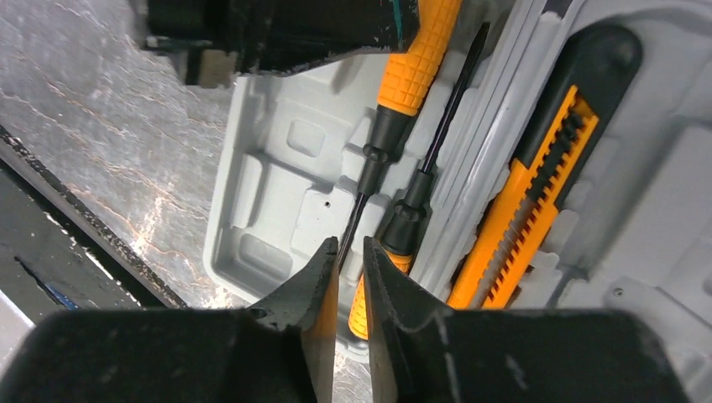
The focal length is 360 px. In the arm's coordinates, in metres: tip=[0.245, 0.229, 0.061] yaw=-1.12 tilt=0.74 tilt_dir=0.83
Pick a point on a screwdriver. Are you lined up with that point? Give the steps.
Screwdriver: at (399, 241)
Where the gripper would land, going straight down: (373, 223)
Error right in the picture ≈ 0.014 m
Error up in the picture ≈ -0.007 m
Picture right, in the arm's axes = (cos(yaw), sin(yaw)) = (cos(-1.12), sin(-1.12)) = (0.436, -0.900)
Picture up, in the arm's axes = (-sin(yaw), cos(yaw)) = (0.900, 0.436)
Move = error right * picture right + error up * picture up = 0.014 * (0.436, -0.900) + (-0.007) * (0.900, 0.436) = (0.000, -0.016) m
Target = tip + move = (0.245, 0.229) + (0.000, -0.016) = (0.245, 0.213) m
Length of the move = sqrt(0.000^2 + (-0.016)^2) = 0.016 m
Lined up (within 0.02 m)? 0.016 < 0.02, so yes
